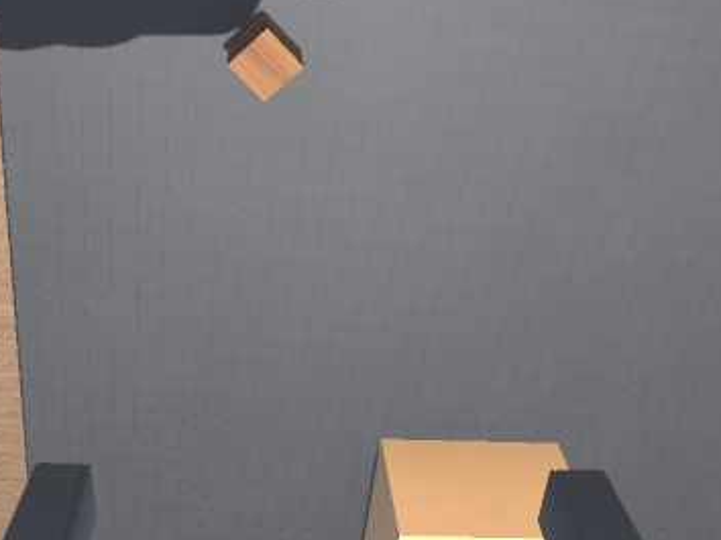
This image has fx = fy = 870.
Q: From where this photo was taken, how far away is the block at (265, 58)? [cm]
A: 38.3cm
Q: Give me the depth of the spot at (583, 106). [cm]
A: 44.3cm
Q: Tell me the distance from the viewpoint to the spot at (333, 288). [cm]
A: 48.5cm
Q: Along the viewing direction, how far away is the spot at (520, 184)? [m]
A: 0.463m
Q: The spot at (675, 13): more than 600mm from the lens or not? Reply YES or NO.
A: NO
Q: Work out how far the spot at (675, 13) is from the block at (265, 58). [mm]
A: 195mm
